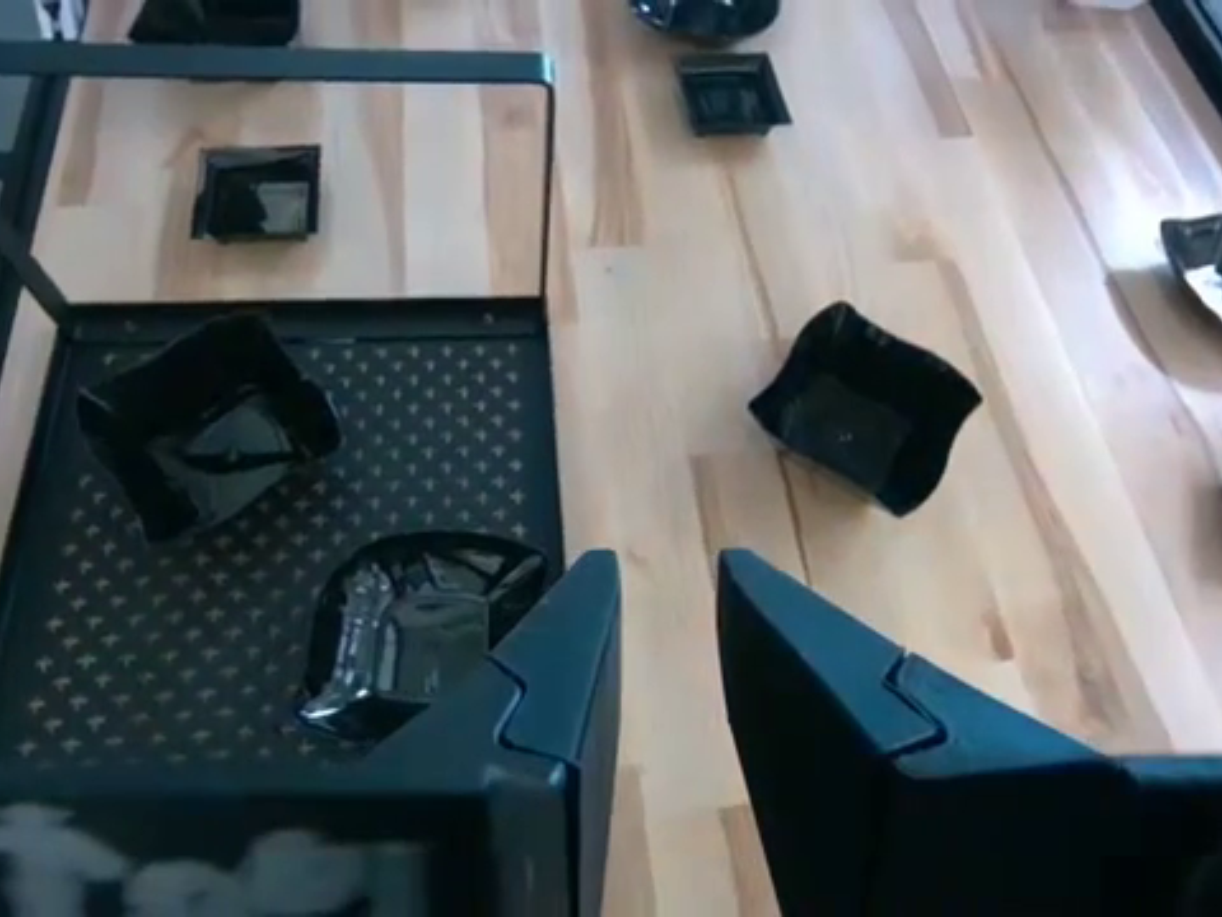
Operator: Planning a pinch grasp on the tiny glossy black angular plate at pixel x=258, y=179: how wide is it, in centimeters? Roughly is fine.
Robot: 6 centimeters.
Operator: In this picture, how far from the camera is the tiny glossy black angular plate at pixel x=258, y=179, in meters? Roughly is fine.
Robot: 0.44 meters.
